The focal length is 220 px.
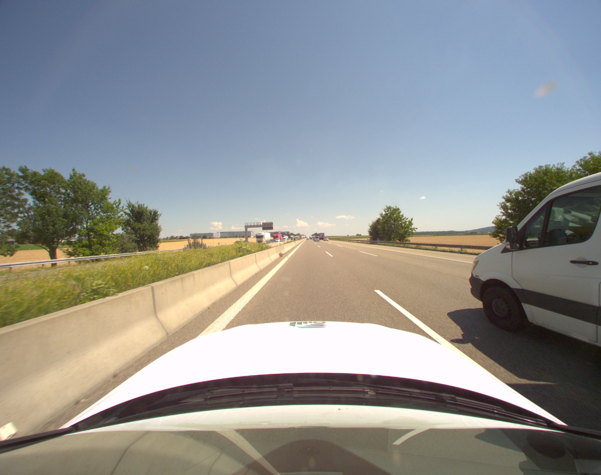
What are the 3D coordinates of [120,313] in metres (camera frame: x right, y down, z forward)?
(-2.36, 0.97, 2.87)

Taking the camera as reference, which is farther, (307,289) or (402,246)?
(402,246)

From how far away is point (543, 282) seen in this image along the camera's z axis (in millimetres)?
3047

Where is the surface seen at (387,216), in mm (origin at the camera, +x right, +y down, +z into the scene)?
(17032, -4017, 46219)

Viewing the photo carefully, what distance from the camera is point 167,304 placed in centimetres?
381

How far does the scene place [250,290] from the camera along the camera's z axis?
21.5ft

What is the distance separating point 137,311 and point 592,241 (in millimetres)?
5598

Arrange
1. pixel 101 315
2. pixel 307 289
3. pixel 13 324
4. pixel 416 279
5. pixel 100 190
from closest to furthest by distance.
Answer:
pixel 13 324 < pixel 101 315 < pixel 307 289 < pixel 416 279 < pixel 100 190

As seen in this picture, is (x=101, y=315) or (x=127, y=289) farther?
(x=127, y=289)

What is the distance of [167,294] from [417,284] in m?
6.85

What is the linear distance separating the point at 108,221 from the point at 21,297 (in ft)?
109

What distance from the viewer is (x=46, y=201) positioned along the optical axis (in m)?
21.0

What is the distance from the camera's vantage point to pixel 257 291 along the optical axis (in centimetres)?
635

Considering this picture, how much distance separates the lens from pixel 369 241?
4990 centimetres

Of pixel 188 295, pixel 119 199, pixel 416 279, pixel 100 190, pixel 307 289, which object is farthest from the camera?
pixel 119 199

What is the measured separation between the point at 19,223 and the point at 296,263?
87.0 feet

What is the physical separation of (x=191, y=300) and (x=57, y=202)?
93.3 ft

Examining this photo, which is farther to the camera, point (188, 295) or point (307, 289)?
point (307, 289)

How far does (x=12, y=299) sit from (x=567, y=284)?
611 cm

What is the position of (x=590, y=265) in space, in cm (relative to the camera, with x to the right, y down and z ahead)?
(322, 33, 253)

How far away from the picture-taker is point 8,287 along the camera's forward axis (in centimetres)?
253

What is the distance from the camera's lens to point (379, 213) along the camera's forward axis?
4639 cm

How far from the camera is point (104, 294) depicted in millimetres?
2921
